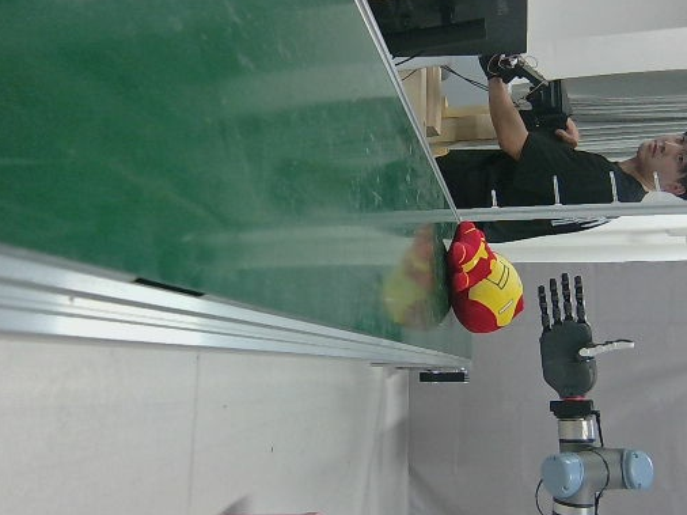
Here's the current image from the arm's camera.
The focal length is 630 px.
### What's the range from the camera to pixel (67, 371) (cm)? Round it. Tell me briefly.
The z-distance from the camera to pixel (67, 371) is 46 centimeters.

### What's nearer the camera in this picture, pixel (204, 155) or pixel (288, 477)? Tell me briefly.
Of pixel (204, 155) and pixel (288, 477), the camera is closer to pixel (204, 155).

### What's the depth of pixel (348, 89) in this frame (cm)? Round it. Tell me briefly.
Along the camera's viewing axis, pixel (348, 89) is 44 centimeters out.

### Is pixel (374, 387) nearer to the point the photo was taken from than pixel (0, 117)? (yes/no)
No

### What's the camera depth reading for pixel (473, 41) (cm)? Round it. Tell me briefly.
In this image, the depth of pixel (473, 41) is roughly 122 centimeters.

